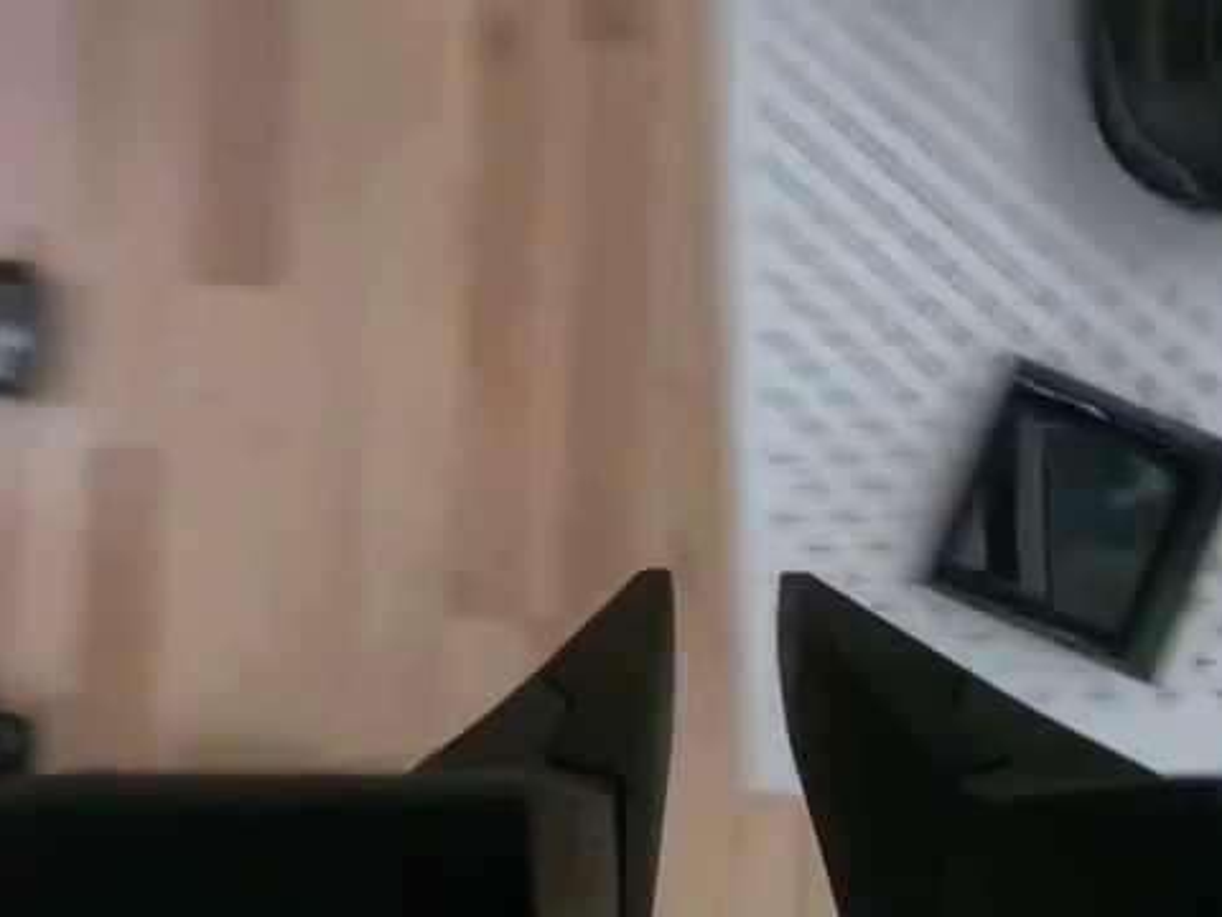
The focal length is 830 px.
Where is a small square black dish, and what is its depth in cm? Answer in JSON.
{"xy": [1101, 482], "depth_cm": 21.2}
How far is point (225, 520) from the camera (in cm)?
37.3
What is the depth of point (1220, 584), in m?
0.210
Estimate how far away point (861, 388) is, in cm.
21.9
